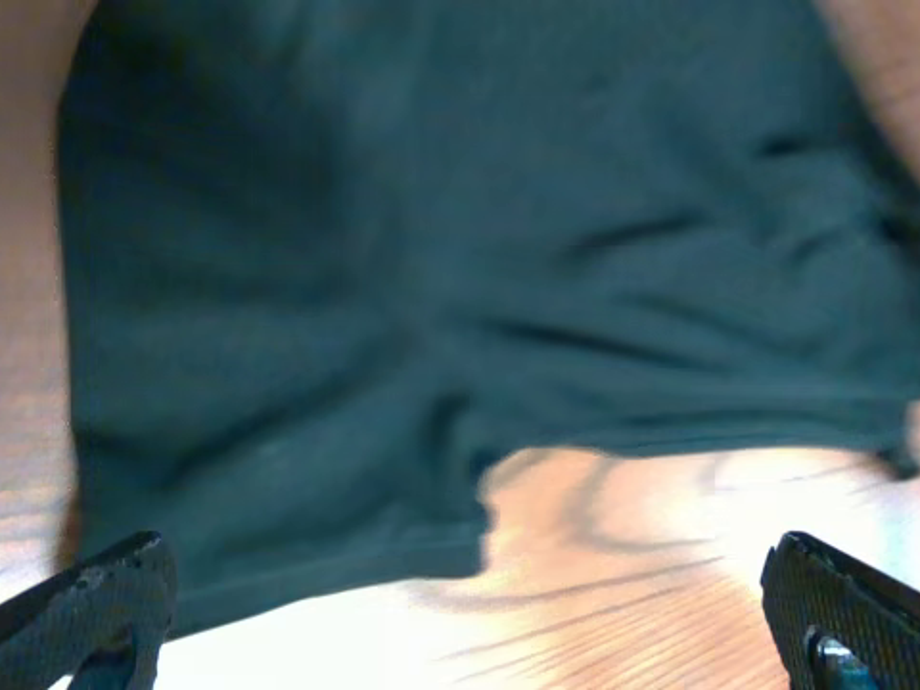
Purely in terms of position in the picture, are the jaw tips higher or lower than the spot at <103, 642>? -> In the picture, the jaw tips appear higher than the spot at <103, 642>.
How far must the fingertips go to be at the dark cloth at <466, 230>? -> It measures 19 centimeters.
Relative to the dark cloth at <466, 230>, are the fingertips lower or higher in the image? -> The fingertips are lower in the image.
